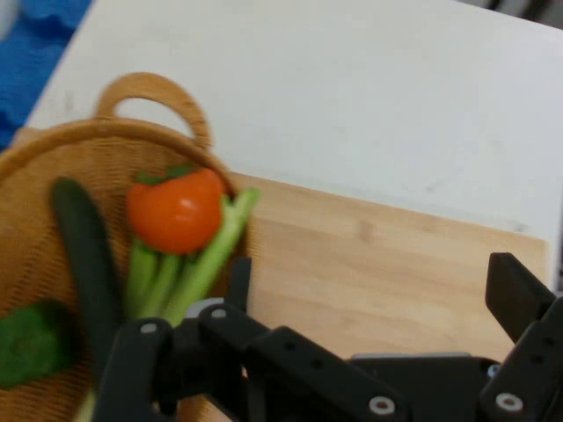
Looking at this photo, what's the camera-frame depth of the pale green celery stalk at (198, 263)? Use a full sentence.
The camera sees the pale green celery stalk at (198, 263) at a depth of 46.7 cm.
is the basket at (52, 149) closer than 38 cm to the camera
Nope
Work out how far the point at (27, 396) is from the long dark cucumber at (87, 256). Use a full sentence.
Going straight from the point at (27, 396) to the long dark cucumber at (87, 256) covers 13.8 cm.
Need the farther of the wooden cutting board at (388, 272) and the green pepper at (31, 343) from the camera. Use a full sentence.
Comparing the green pepper at (31, 343) and the wooden cutting board at (388, 272), the more distant object is the wooden cutting board.
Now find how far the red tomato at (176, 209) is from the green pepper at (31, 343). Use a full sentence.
The green pepper at (31, 343) and the red tomato at (176, 209) sit about 14.9 cm from each other.
